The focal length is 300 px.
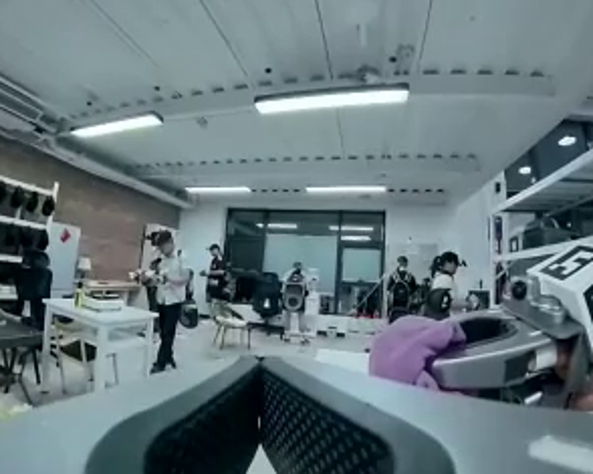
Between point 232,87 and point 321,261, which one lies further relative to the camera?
point 321,261

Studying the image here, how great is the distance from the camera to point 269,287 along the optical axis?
5800 millimetres

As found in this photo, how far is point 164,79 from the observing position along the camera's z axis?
8.255ft

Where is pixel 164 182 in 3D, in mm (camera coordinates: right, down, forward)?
(-2371, -972, 5086)

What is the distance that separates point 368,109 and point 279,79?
1.019 metres

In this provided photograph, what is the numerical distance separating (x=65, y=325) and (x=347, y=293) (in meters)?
4.479

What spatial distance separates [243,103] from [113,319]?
2183mm

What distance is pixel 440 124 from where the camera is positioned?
3.199 meters

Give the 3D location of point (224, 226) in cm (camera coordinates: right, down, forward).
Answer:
(-133.5, -18.3, 558.4)

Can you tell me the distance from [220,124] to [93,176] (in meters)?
2.536

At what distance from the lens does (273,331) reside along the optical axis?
19.232ft

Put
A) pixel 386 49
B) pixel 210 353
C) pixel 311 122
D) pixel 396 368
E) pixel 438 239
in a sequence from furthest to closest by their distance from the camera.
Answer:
pixel 438 239, pixel 210 353, pixel 311 122, pixel 386 49, pixel 396 368

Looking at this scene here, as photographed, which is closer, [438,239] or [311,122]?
[311,122]

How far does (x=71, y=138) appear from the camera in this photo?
357.1 cm

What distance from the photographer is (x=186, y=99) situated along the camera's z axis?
2.818 meters

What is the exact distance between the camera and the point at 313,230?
564.5 centimetres

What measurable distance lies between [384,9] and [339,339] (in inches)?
204.82

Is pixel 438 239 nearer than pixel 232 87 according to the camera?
No

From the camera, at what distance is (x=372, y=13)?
1.430 m

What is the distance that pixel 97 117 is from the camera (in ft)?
10.091

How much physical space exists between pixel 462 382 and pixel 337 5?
2.163m

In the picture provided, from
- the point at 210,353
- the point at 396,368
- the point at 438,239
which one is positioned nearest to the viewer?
the point at 396,368

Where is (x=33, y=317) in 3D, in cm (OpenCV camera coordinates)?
(-252.7, 85.6, 230.4)
